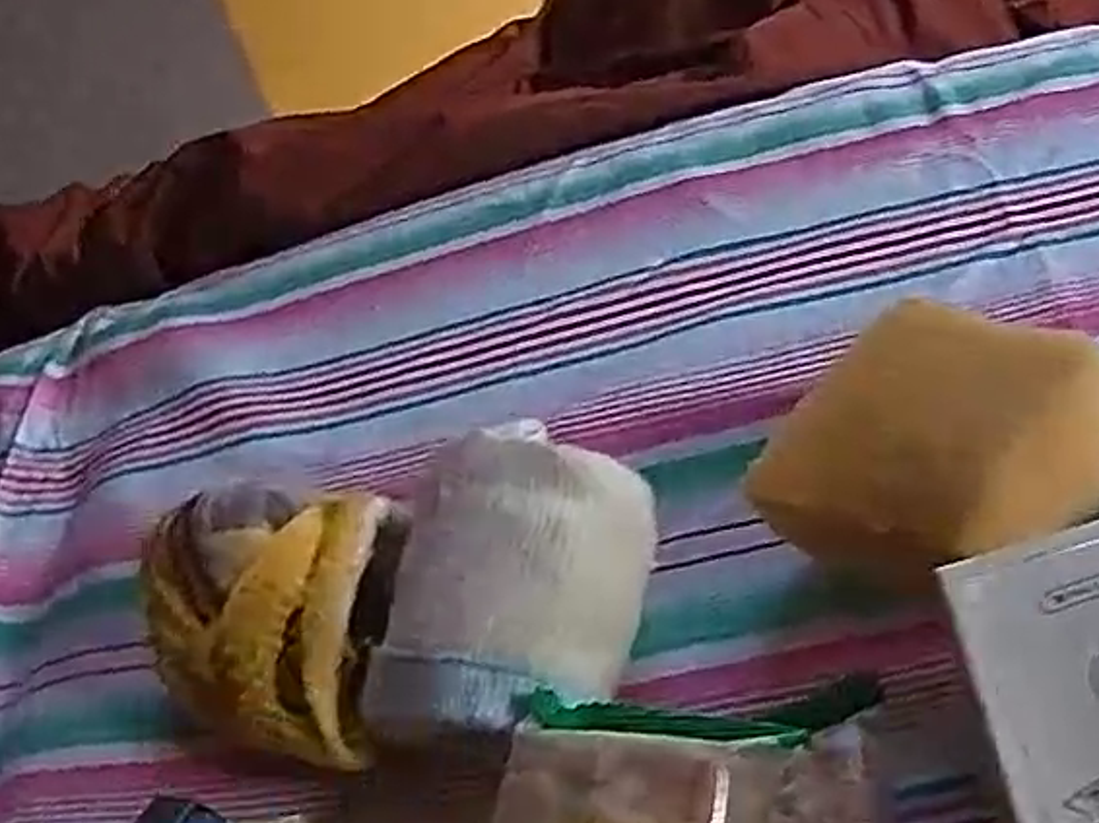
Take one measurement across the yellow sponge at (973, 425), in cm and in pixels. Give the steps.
Actual size ≈ 6.9 cm
Edges: (845, 568), (1057, 333)
Apparent size = √((1057 - 845)² + (568 - 333)²) = 316 px
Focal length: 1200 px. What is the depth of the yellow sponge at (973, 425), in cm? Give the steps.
Depth = focal length × actual size / apparent size = 1200 × 6.9 / 316 = 26.2 cm
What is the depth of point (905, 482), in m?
0.239
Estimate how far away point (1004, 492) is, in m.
0.230
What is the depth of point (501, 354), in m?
0.353
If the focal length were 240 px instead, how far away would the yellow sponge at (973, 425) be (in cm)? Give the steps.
Depth = focal length × actual size / apparent size = 240 × 6.9 / 316 = 5.2 cm
